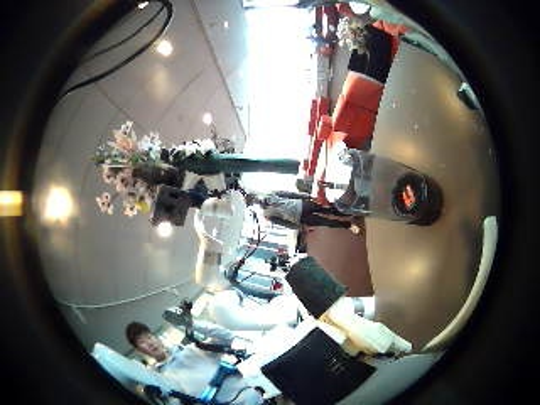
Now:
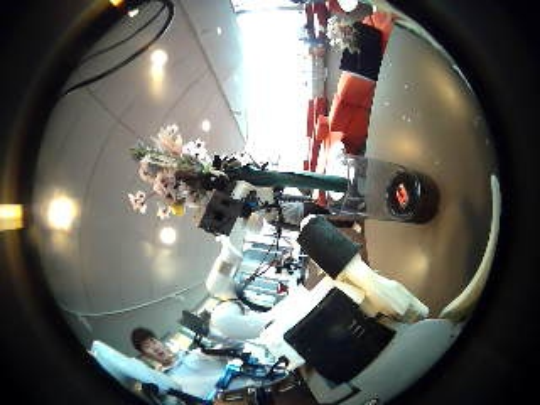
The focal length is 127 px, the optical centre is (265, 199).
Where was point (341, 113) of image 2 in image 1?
[345, 114]
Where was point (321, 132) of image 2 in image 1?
[323, 131]
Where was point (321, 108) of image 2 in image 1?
[324, 108]
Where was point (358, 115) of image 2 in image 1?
[363, 116]
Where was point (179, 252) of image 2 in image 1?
[174, 245]
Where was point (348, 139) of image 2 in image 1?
[350, 139]
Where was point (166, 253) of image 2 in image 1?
[161, 247]
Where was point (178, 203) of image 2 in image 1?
moved
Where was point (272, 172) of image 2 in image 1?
moved
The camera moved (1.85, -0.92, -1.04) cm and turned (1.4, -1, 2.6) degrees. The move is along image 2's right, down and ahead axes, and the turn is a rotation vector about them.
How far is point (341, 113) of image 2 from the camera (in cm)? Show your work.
In image 1: (345, 114)
Lens distortion: too large to triangulate
Depth ≈ 116.0 cm
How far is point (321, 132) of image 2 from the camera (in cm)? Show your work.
In image 1: (323, 131)
Lens distortion: too large to triangulate
Depth ≈ 220.5 cm
